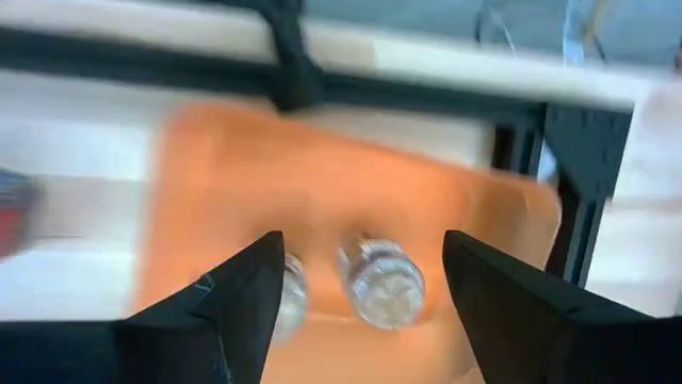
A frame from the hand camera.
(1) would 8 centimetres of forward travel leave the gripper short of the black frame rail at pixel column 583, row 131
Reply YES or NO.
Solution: YES
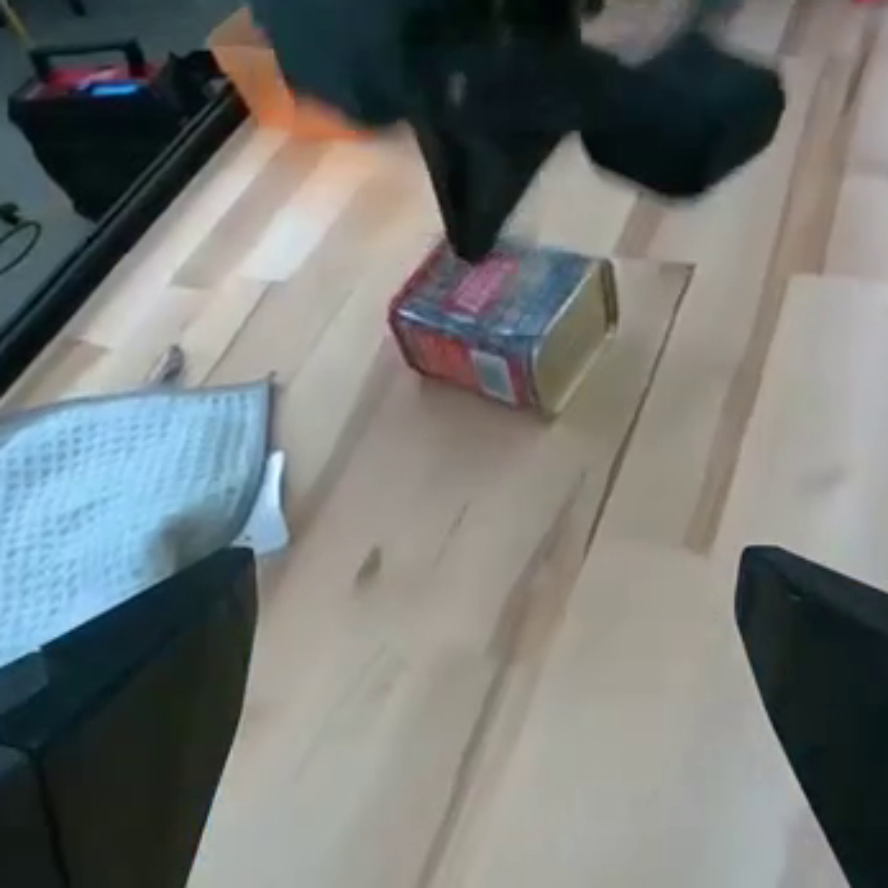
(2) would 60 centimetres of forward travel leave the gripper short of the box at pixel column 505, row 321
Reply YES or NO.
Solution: NO
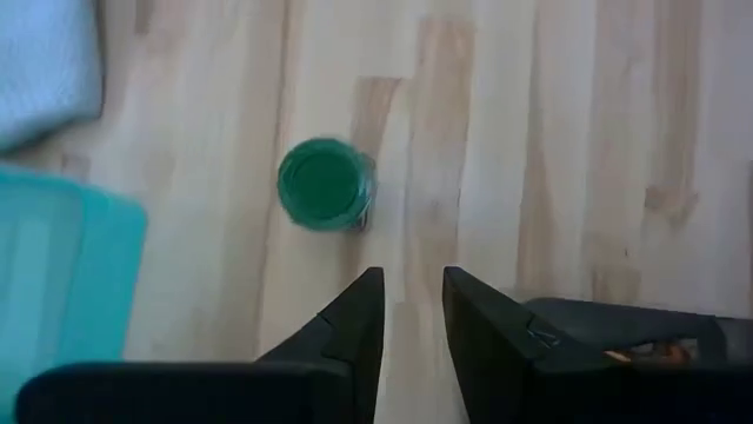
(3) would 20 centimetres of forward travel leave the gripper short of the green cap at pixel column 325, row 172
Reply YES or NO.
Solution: NO
